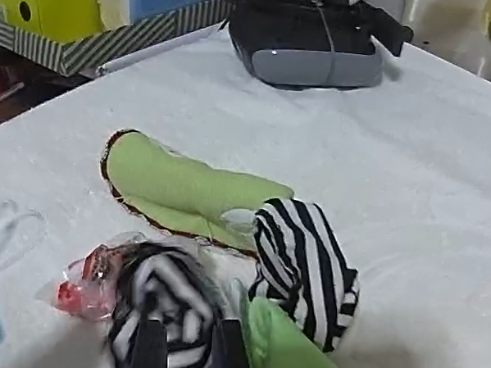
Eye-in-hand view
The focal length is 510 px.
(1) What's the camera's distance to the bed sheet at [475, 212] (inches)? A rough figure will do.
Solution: 12 in.
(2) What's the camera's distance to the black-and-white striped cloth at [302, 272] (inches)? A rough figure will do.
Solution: 8 in.
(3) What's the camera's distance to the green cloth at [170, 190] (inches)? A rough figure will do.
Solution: 11 in.
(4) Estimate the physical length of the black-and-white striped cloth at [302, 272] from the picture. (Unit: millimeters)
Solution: 59 mm.
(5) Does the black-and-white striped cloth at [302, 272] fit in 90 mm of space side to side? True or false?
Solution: True.
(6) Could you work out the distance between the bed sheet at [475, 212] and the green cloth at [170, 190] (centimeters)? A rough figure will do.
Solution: 21 cm.
